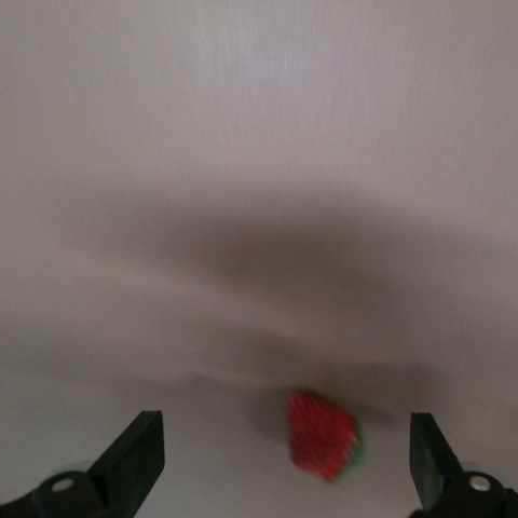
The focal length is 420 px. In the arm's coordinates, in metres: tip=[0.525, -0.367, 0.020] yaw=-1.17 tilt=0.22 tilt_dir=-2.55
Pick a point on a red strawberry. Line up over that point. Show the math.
Red strawberry: at (324, 431)
Spot straight below the gripper: (288, 385)
Gap right in the image ~ 0.015 m
Gap up in the image ~ -0.012 m
Image right, in the arm's axes = (cos(yaw), sin(yaw)) = (cos(-1.17), sin(-1.17)) = (0.390, -0.921)
Image up, in the arm's axes = (-sin(yaw), cos(yaw)) = (0.921, 0.390)
Move = gap right * image right + gap up * image up = 0.015 * (0.390, -0.921) + (-0.012) * (0.921, 0.390) = (-0.005, -0.018) m
New position = tip + move = (0.525, -0.367) + (-0.005, -0.018) = (0.520, -0.385) m
Distance to move = sqrt((-0.005)**2 + (-0.018)**2) = 0.019 m
Lined up already (within 0.02 m)? 0.019 < 0.02, so yes
